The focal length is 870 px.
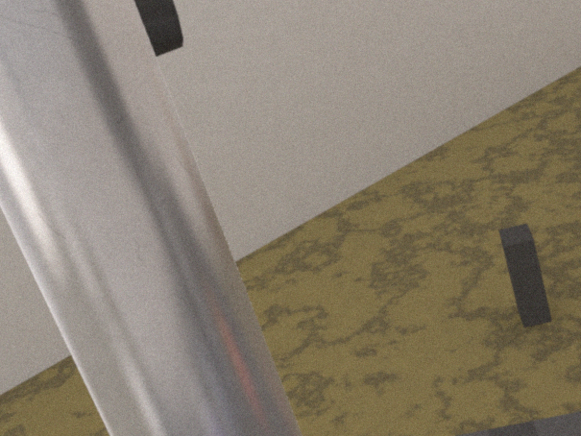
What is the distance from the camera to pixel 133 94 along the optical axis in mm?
241

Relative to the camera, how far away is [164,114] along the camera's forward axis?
0.252 meters

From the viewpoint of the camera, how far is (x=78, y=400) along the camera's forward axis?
2534 mm

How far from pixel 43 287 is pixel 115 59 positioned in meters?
0.075

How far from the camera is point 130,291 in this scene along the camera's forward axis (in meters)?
0.250

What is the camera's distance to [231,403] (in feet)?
0.887

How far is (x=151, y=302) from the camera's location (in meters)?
0.252

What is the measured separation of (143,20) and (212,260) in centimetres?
23.0

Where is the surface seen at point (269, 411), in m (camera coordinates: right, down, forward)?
(-0.007, 0.063, 0.282)

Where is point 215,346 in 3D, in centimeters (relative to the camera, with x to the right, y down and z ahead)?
(-2.3, 3.9, 26.5)

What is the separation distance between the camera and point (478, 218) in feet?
9.113

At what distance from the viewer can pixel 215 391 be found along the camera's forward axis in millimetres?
267

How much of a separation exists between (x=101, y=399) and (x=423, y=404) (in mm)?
1848

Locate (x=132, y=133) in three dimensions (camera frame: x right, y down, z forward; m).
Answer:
(-0.044, -0.024, 0.241)

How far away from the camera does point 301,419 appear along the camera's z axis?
2.137 m
